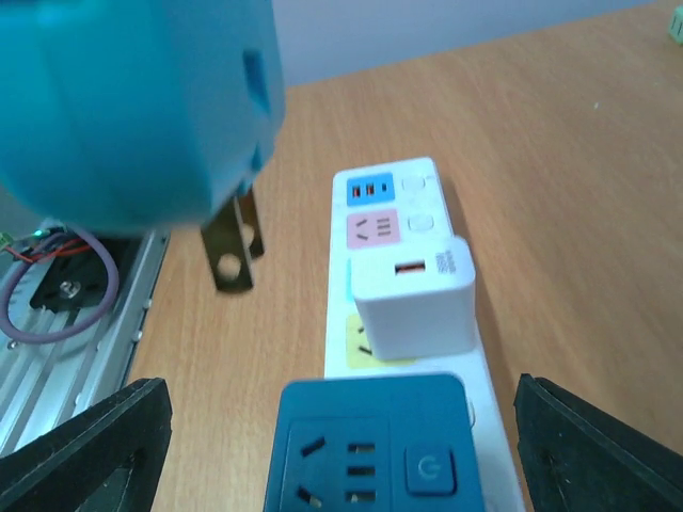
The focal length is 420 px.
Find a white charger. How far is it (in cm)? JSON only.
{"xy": [413, 288], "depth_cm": 16.7}
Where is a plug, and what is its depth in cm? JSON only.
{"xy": [374, 445], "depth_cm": 12.0}
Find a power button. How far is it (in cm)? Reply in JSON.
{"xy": [430, 474], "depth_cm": 11.0}
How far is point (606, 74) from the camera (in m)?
0.408
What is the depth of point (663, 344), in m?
0.212
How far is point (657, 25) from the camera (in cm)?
45.9
